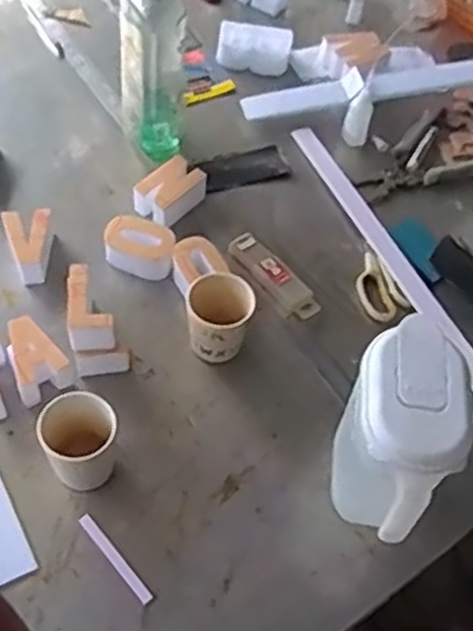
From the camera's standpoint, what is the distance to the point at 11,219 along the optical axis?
2.988ft

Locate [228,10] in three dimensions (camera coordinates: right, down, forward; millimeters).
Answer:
(-14, -495, 1270)

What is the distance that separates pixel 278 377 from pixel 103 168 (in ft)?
1.297

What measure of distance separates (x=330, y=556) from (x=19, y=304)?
1.516ft

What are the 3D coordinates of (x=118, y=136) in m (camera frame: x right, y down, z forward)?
(-0.168, -0.248, 1.071)

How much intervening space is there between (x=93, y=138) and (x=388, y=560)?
2.257 feet

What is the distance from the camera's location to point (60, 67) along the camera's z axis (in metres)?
1.126

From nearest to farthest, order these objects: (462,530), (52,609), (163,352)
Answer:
(52,609) < (462,530) < (163,352)

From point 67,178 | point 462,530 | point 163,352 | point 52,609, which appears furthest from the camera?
point 67,178

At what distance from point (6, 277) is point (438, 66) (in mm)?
725

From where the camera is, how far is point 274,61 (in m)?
1.168

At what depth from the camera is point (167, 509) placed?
74.6 cm

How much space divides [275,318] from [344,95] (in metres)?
0.395

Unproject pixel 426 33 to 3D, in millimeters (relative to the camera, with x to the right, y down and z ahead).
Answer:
(313, -460, 1286)

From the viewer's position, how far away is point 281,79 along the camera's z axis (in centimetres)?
118.7

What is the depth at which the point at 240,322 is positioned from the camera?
0.792m

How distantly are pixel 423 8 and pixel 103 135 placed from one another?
1.831 ft

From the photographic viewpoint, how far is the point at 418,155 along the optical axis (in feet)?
3.529

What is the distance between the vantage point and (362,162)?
3.529 ft

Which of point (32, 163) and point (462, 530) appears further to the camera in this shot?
point (32, 163)

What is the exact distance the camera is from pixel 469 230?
39.02 inches

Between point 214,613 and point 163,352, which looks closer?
point 214,613
